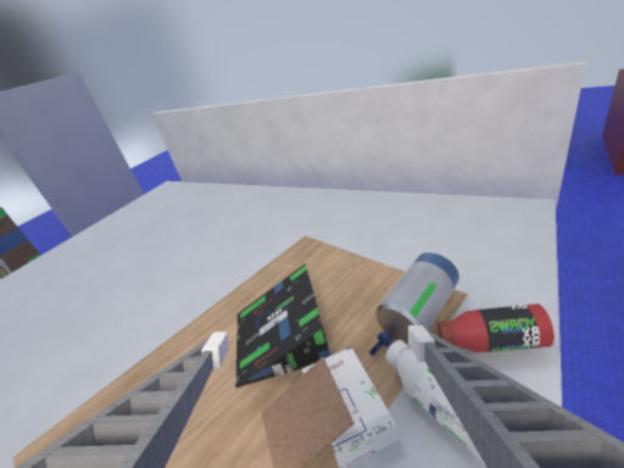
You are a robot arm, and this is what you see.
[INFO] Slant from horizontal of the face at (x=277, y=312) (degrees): 25
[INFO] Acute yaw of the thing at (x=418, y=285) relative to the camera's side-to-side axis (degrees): 50
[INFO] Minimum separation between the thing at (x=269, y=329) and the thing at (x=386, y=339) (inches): 1.9
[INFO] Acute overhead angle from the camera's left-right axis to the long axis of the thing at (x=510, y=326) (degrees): 3
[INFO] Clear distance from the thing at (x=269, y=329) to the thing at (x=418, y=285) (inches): 2.8
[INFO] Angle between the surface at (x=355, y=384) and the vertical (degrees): 90
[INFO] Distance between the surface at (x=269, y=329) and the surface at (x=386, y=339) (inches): 6.3
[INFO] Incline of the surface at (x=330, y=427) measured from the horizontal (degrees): 28
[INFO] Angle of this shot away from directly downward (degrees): 58
